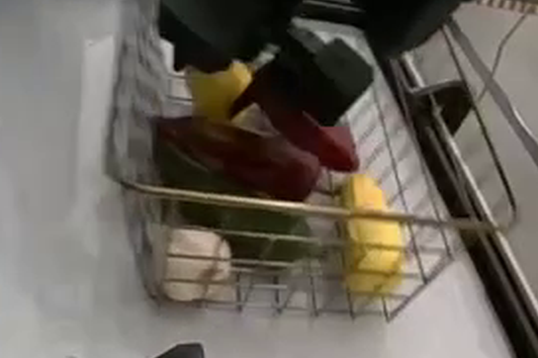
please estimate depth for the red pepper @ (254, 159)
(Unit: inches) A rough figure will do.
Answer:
17 inches
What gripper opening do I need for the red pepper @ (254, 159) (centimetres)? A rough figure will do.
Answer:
4 centimetres
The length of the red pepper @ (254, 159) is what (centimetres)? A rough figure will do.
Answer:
12 centimetres
